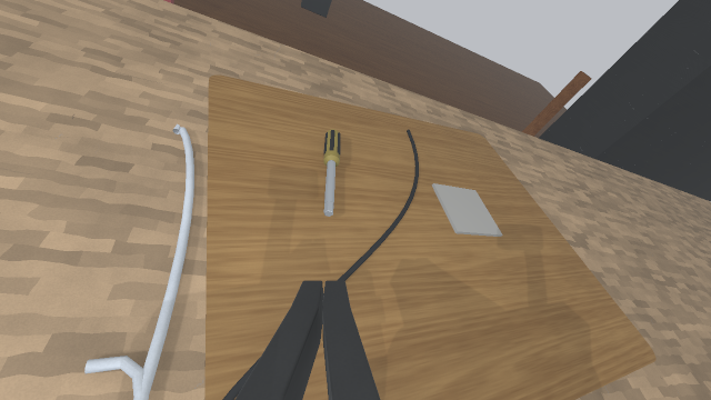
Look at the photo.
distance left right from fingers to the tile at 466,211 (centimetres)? Roughly 13.9 centimetres right for the tile at 466,211.
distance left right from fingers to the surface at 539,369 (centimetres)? Roughly 15.9 centimetres right for the surface at 539,369.
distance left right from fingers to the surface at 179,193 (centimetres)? Roughly 10.7 centimetres left for the surface at 179,193.
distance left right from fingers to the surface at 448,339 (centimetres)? Roughly 8.2 centimetres right for the surface at 448,339.
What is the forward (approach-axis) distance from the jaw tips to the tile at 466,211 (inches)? The tile at 466,211 is 8.1 inches ahead.
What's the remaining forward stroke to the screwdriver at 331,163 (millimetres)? About 170 millimetres along the axis.
